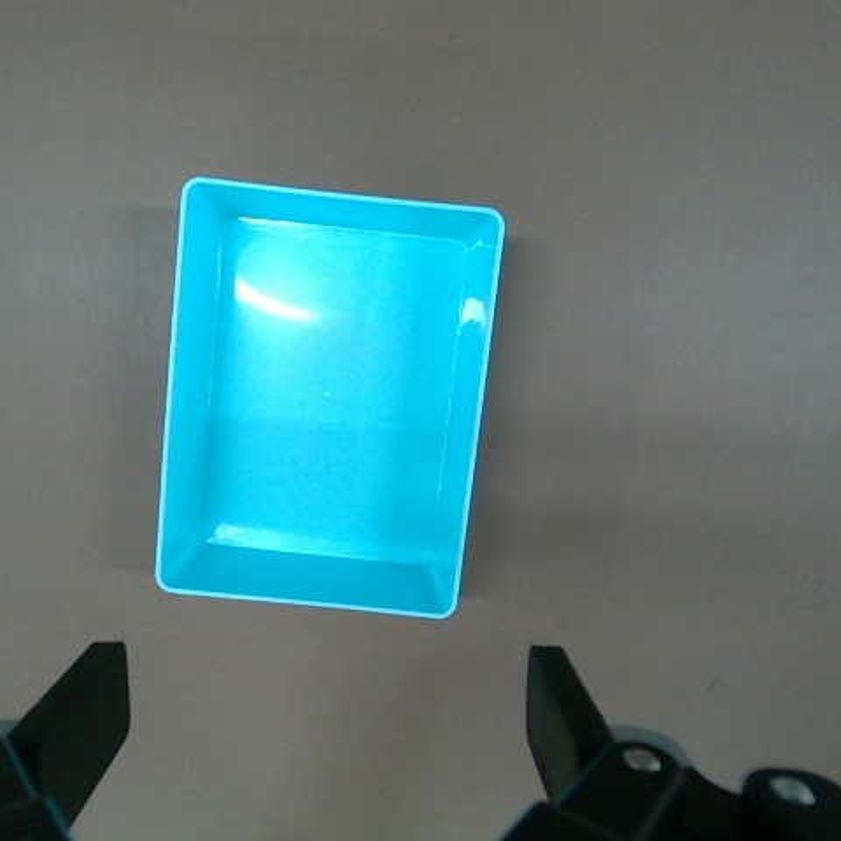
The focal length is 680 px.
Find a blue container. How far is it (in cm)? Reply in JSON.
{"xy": [335, 314], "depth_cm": 61.1}
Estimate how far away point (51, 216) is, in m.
0.60
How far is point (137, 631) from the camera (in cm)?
64.4
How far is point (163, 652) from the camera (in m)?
0.65
